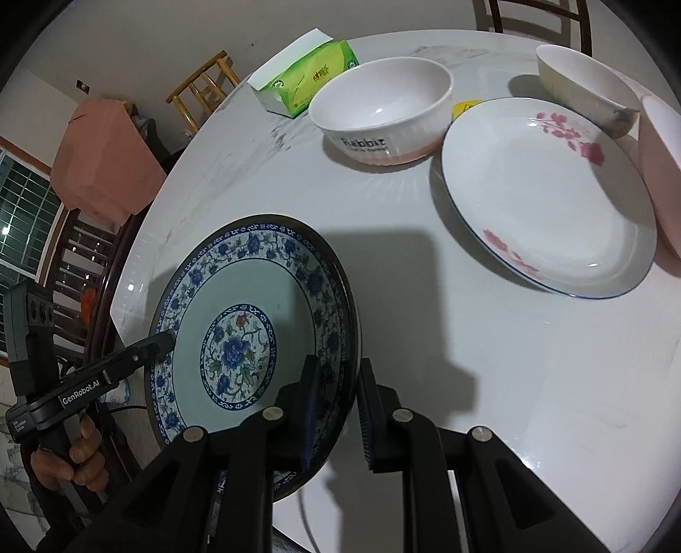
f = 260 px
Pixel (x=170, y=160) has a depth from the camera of 1897 millimetres.
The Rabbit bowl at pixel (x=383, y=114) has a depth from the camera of 202 millimetres.
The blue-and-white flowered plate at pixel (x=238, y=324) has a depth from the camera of 169 millimetres.
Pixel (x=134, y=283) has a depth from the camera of 368 millimetres.
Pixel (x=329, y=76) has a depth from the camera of 253 millimetres.
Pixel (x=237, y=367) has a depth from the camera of 159 millimetres.
